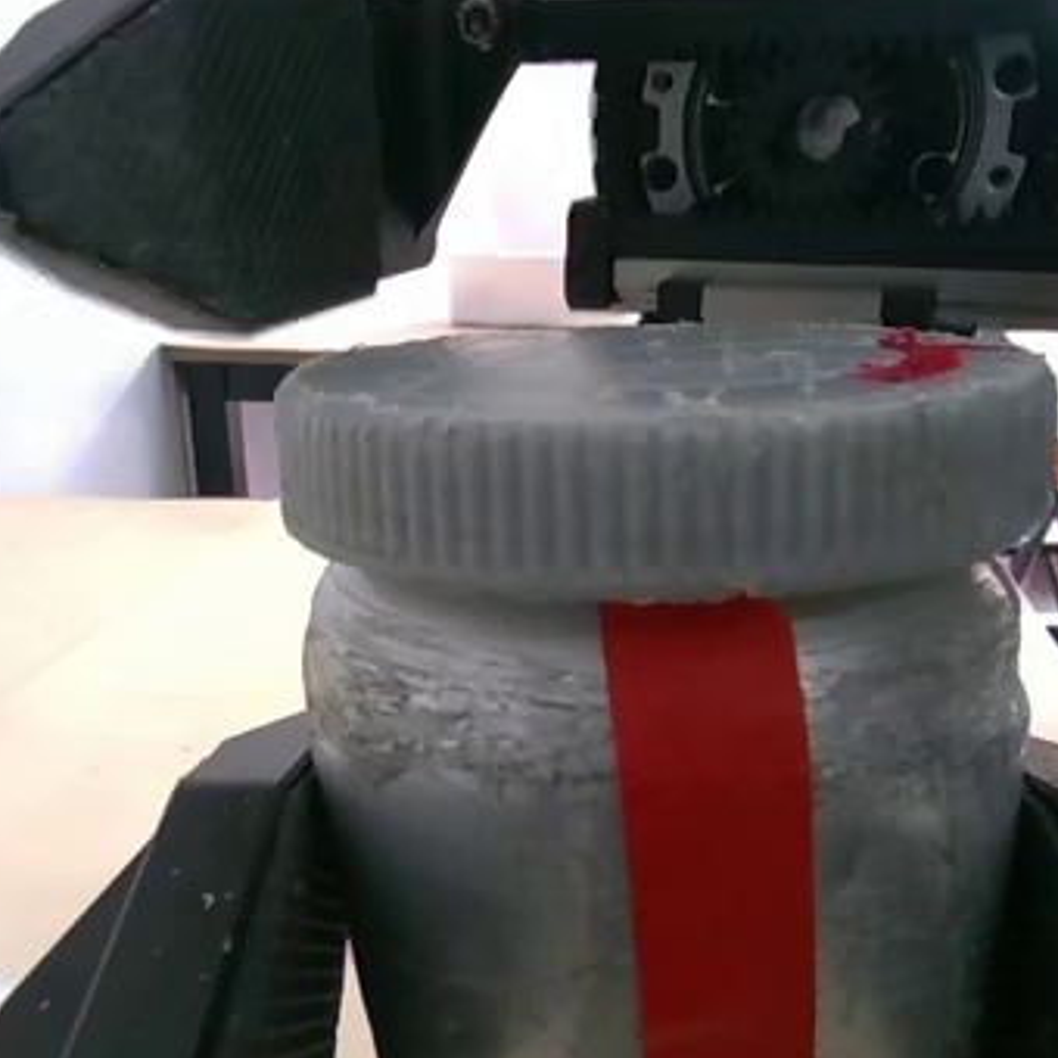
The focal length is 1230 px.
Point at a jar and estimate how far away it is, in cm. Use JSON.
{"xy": [670, 950], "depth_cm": 6.8}
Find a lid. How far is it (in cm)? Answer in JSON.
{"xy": [670, 458], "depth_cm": 6.1}
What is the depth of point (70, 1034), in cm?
6.3
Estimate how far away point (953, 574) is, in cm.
6.8
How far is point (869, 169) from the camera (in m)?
0.122
